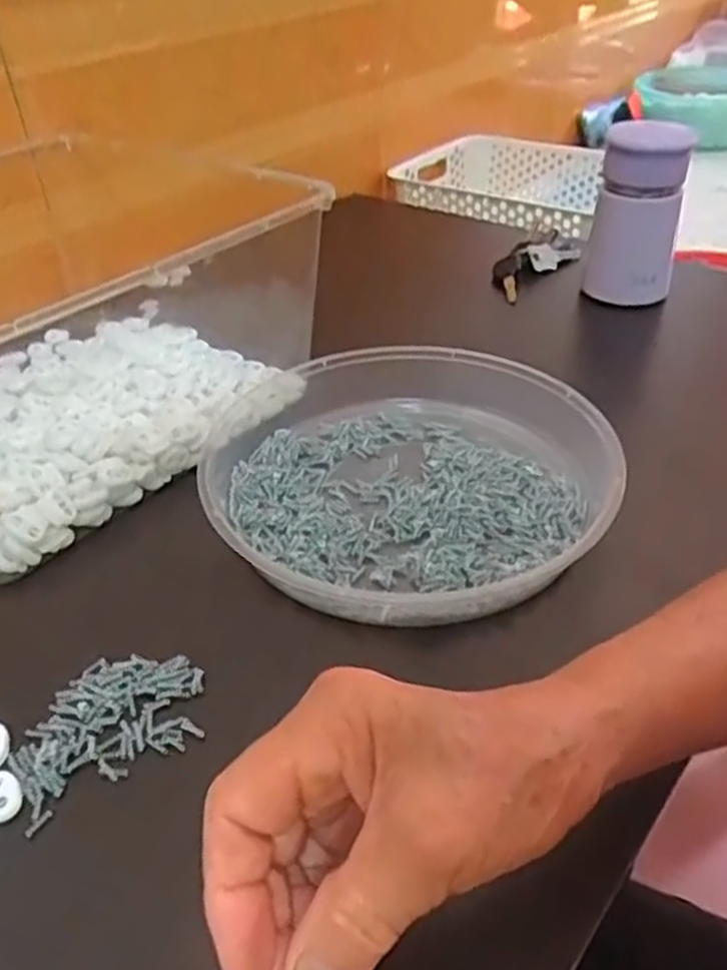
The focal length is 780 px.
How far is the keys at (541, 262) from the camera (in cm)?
71.0
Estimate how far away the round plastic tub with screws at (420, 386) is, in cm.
46.7
